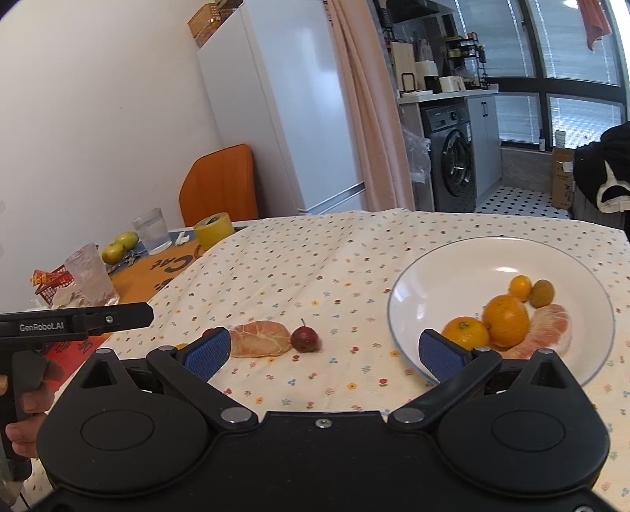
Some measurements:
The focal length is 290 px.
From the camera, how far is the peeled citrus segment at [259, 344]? 10.9 in.
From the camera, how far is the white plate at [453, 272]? 11.1 in.
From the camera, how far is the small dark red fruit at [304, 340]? 10.2 in.
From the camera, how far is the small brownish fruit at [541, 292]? 8.4 in.
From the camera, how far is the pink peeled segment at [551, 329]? 7.0 in.
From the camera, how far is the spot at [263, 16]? 29.4 in.
